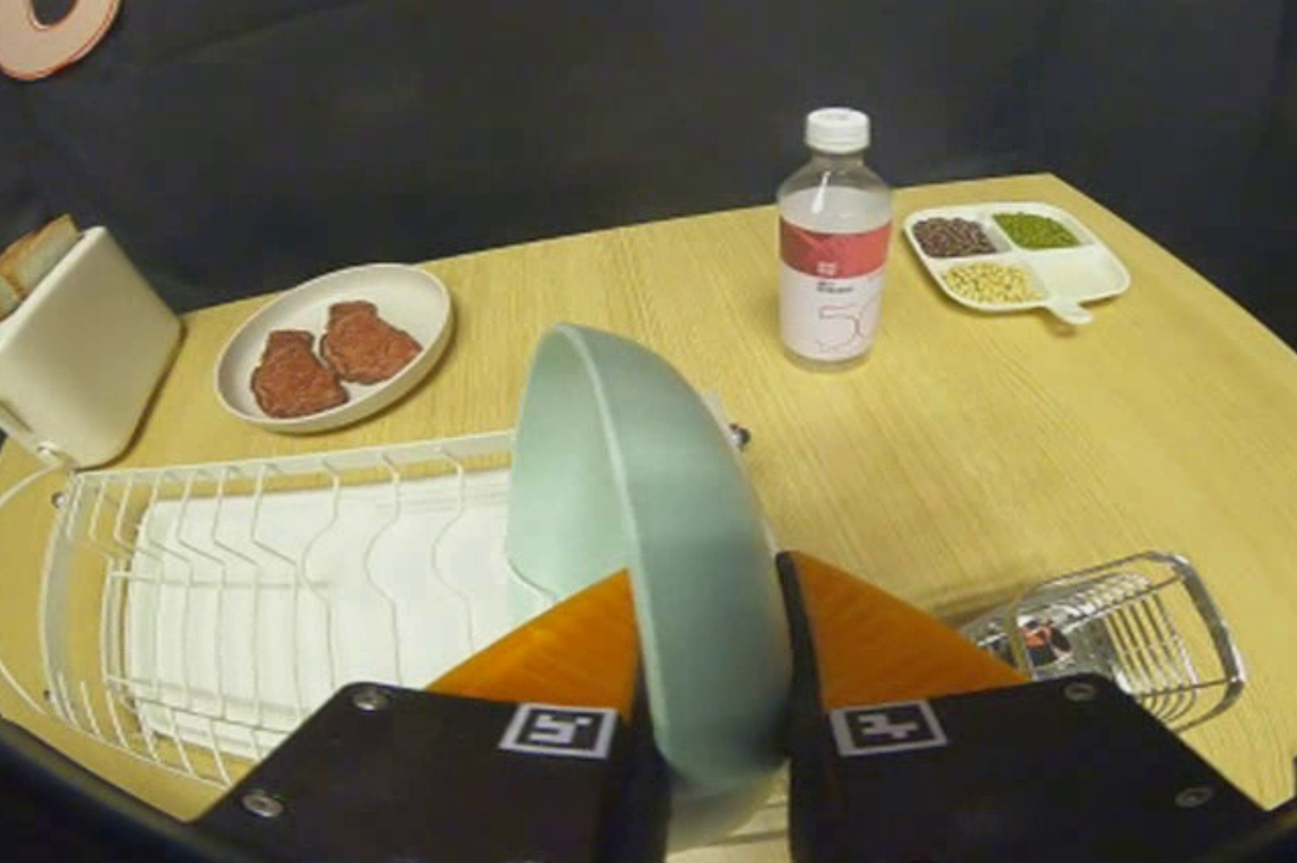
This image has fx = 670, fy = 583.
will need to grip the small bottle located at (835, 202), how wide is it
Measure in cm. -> 5.7 centimeters
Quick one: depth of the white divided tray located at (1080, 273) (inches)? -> 17.1 inches
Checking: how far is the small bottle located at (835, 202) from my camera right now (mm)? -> 317 millimeters
